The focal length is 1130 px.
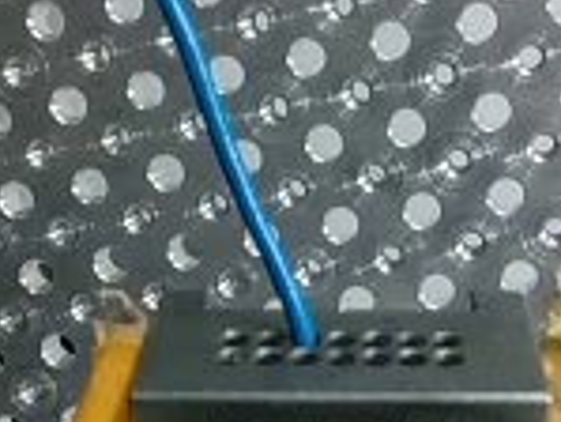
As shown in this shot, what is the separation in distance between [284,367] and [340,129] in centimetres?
15.2

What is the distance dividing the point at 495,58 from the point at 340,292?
0.07 metres

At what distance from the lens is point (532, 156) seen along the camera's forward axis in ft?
0.88

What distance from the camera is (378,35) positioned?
0.881ft

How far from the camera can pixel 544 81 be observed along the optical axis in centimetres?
26.4

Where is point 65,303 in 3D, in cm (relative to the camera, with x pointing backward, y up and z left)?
(-29.6, -2.4, 5.5)

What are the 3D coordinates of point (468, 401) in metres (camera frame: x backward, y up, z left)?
(-0.121, -0.021, -0.020)

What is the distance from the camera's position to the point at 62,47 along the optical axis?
283 millimetres

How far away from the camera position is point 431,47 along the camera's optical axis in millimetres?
267

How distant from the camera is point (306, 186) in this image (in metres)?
0.28

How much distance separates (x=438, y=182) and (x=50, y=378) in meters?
0.12

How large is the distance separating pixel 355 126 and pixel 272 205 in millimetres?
29

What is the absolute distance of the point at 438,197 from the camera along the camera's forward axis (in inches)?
10.76

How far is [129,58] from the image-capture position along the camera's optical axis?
281mm

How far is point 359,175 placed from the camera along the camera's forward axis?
0.904ft

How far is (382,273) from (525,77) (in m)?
0.06

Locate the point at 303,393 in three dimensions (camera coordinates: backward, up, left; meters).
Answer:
(-0.123, -0.020, -0.002)
